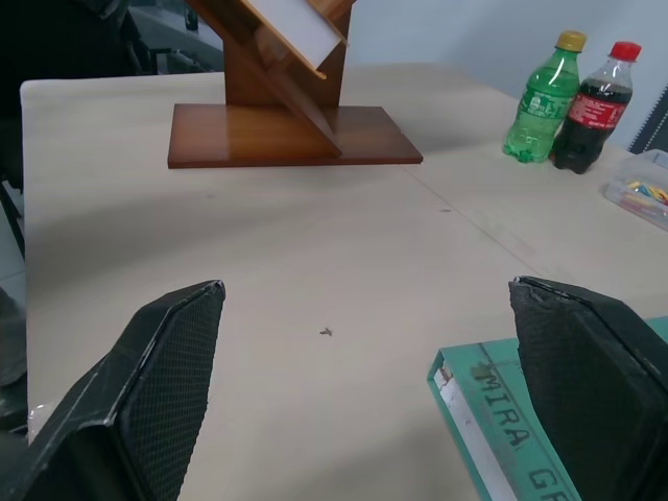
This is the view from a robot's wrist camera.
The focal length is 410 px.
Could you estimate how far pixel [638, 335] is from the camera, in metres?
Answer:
0.067 metres.
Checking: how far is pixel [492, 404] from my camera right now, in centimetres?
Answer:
23.7 centimetres.
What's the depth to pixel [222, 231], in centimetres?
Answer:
37.7 centimetres.
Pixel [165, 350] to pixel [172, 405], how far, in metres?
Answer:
0.010 metres.
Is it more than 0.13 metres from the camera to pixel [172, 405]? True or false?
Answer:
False.
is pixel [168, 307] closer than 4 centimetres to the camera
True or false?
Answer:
False.
